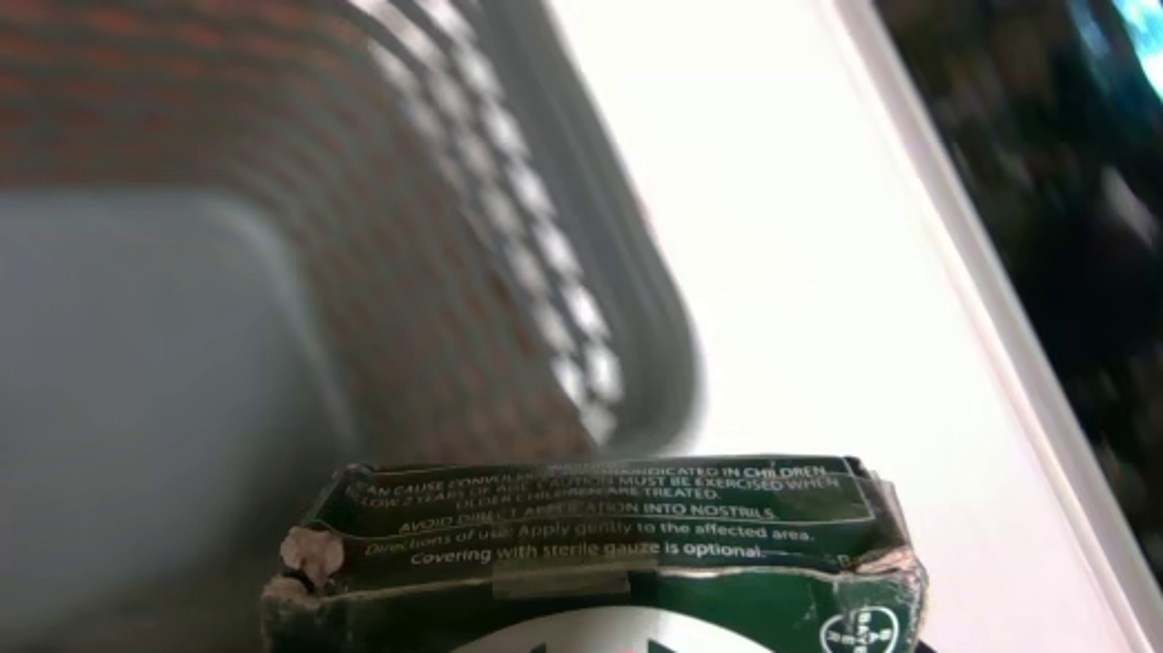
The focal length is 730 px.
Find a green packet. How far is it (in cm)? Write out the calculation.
Location: (598, 631)
Opposite edges: (266, 629), (916, 629)
Apparent size = 916 - 266 = 650 px
True size ~ 6.1 cm
Depth = focal length * true size / apparent size = 730 * 6.1 / 650 = 6.9 cm
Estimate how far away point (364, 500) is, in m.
0.079
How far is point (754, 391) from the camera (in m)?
0.560
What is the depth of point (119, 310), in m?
0.408
